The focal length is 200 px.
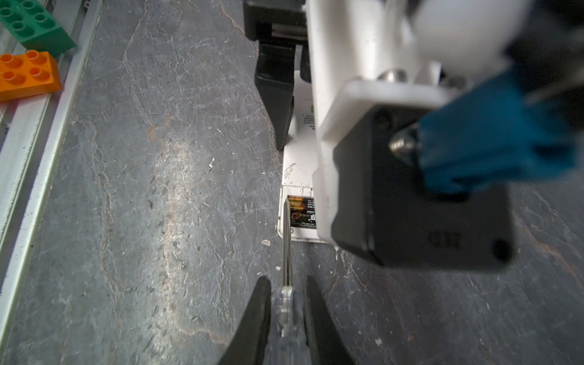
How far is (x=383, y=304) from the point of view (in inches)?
5.93

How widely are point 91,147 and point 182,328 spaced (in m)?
0.149

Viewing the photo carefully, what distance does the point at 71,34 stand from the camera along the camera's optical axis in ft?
0.647

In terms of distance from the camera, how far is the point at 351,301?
0.149 m

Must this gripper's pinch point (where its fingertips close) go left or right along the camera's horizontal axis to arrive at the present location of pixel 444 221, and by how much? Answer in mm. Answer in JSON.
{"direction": "right", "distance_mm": 32}

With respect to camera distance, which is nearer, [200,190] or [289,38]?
[289,38]

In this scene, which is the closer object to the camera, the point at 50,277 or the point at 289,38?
the point at 289,38

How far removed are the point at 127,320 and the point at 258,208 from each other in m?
0.108

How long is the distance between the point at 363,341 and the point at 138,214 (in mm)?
183

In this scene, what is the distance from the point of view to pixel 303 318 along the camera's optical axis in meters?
0.071

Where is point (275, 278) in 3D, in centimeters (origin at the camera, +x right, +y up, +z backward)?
(-0.8, -7.1, -14.9)

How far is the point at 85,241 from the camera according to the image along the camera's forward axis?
0.145 metres

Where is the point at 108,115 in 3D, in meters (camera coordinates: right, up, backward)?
(-0.152, 0.047, -0.174)

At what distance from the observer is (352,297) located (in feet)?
0.492

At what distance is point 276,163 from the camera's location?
176 millimetres

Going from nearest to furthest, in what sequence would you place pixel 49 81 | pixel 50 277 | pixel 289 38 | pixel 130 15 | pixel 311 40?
1. pixel 311 40
2. pixel 289 38
3. pixel 50 277
4. pixel 49 81
5. pixel 130 15

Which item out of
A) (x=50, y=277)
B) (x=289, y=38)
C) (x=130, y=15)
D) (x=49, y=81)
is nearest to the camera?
(x=289, y=38)

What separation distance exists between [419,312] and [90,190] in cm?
26.2

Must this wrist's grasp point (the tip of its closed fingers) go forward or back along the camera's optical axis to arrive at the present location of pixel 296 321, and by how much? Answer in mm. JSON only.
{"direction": "back", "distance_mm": 24}

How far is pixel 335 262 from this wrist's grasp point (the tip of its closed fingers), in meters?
0.074

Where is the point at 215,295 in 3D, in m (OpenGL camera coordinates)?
(-0.050, -0.079, -0.142)

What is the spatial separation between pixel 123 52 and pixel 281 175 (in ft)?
0.615

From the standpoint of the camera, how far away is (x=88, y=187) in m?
0.156

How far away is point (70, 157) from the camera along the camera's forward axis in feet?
0.529

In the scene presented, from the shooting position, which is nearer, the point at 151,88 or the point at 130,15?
the point at 151,88

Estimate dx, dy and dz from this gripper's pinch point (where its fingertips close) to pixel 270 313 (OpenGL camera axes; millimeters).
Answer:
(-5, 4, 21)
